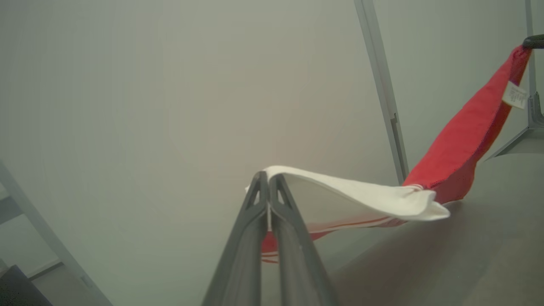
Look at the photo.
(1) Say the depth of the surface at [215, 106]. Measure in cm.
Solution: 49.7 centimeters, roughly.
(2) please estimate depth for the surface at [129, 91]
Measure in cm.
Solution: Somewhere near 43.1 centimeters.
(3) Is the surface at [435, 236] further back in the scene than the surface at [404, 137]?
Solution: no
(4) Estimate how far from the lens the surface at [48, 237] is. Measure in cm.
Solution: Close to 41.4 centimeters.
(5) How far is the surface at [180, 160] from where the picture was taken? Measure in cm.
Solution: It's 48.4 centimeters away.
(6) Could you estimate how far the surface at [161, 206] is from the camera? Measure in cm.
Solution: Looks like 48.2 centimeters.
(7) How much is the distance from the surface at [161, 206] to the surface at [215, 106]? Measure in cm.
Solution: Somewhere around 26.9 centimeters.
